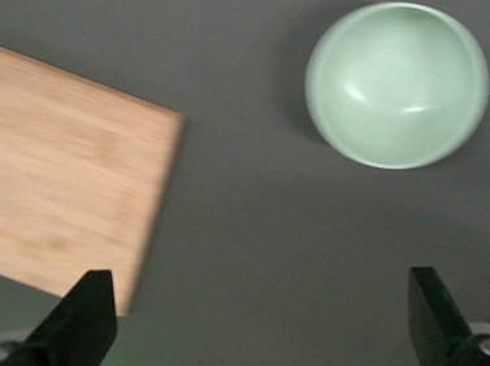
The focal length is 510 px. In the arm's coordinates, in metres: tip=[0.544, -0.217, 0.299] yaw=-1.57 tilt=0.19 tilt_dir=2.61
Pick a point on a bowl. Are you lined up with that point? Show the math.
Bowl: at (397, 73)
Going straight down, the gripper lands at: (313, 107)
Offset right in the picture ≈ 0.070 m
Offset up in the picture ≈ 0.021 m
Picture right, in the arm's axes = (cos(yaw), sin(yaw)) = (cos(-1.57), sin(-1.57)) = (0.001, -1.000)
Picture up, in the arm's axes = (-sin(yaw), cos(yaw)) = (1.000, 0.001)
Move = offset right × picture right + offset up × picture up = 0.070 × (0.001, -1.000) + 0.021 × (1.000, 0.001) = (0.021, -0.070) m
New position = tip + move = (0.544, -0.217) + (0.021, -0.070) = (0.565, -0.287) m
Length of the move = √(0.021² + (-0.070)²) = 0.073 m
Lined up (within 0.02 m)? 0.073 ≥ 0.02, so no
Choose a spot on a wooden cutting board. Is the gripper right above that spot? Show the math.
Wooden cutting board: at (21, 169)
Going straight down, the gripper lands at: (313, 107)
Offset right in the picture ≈ -0.291 m
Offset up in the picture ≈ -0.074 m
Picture right, in the arm's axes = (cos(yaw), sin(yaw)) = (cos(-1.57), sin(-1.57)) = (0.001, -1.000)
Picture up, in the arm's axes = (-sin(yaw), cos(yaw)) = (1.000, 0.001)
Move = offset right × picture right + offset up × picture up = -0.291 × (0.001, -1.000) + (-0.074) × (1.000, 0.001) = (-0.074, 0.291) m
New position = tip + move = (0.544, -0.217) + (-0.074, 0.291) = (0.470, 0.074) m
Length of the move = √((-0.074)² + 0.291²) = 0.300 m
Lined up (within 0.02 m)? 0.300 ≥ 0.02, so no
